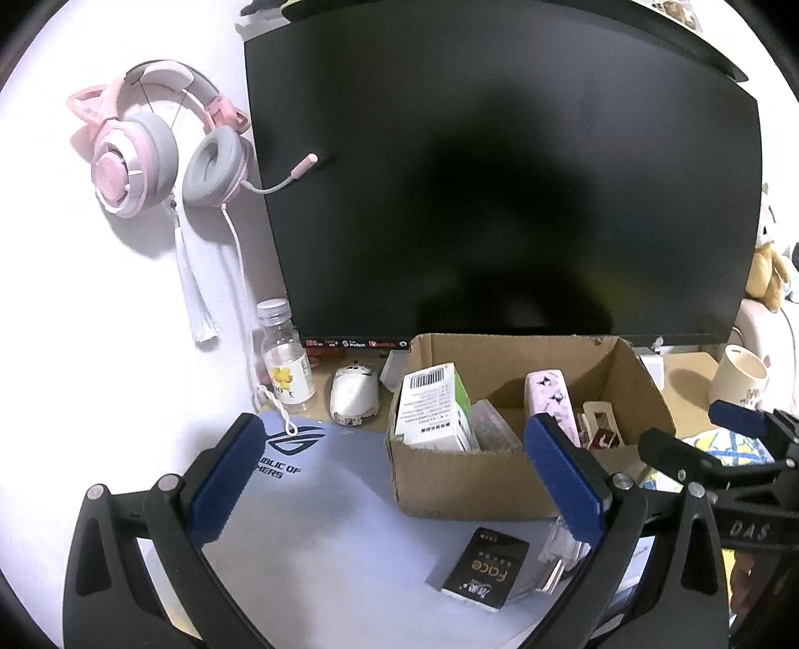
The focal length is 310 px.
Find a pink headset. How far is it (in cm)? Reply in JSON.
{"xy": [160, 150], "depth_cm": 16.1}
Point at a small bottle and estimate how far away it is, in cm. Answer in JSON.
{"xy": [285, 365], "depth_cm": 35.1}
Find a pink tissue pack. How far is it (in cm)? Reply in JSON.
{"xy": [550, 395], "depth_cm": 26.0}
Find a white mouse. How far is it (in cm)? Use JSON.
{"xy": [353, 395], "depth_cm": 36.4}
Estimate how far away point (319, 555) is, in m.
0.204
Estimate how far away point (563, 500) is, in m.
0.069
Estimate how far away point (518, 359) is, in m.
0.307
